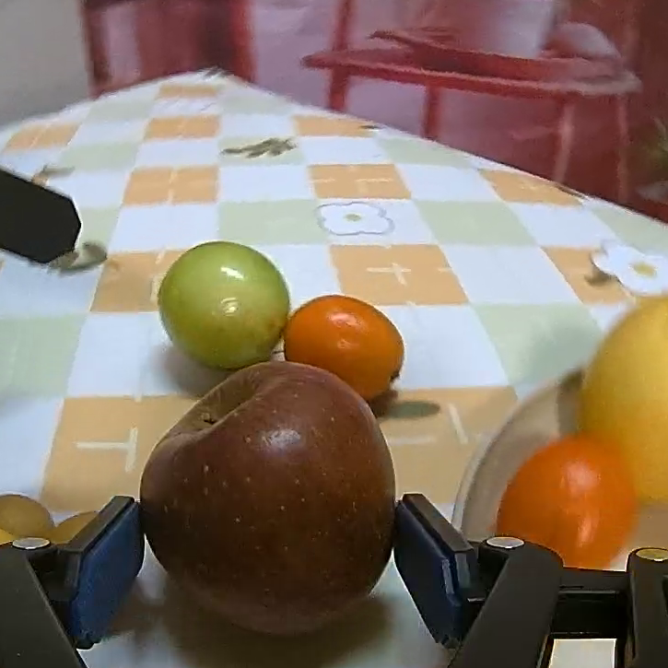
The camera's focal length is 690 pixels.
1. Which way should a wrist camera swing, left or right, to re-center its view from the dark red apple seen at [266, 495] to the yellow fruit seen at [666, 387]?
right
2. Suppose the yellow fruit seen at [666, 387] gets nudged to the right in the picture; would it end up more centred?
no
